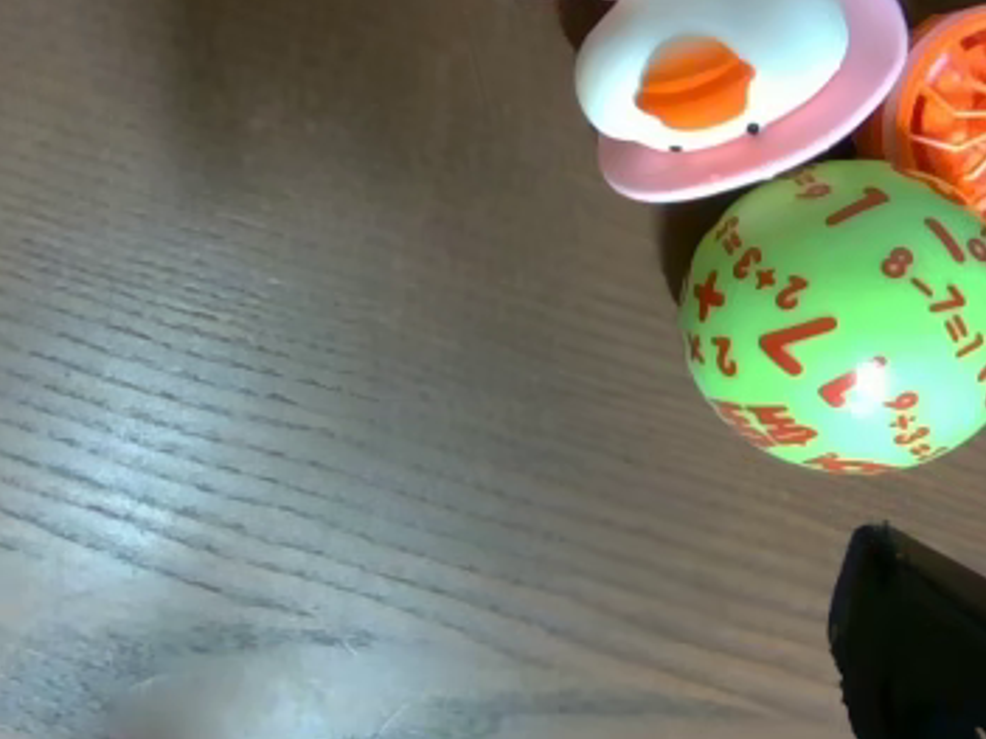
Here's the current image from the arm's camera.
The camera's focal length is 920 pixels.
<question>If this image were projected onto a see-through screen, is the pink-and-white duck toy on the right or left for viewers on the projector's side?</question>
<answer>Right</answer>
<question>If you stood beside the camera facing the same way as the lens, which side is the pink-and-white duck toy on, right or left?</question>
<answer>Right</answer>
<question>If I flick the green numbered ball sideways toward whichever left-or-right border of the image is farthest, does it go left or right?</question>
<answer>Left</answer>
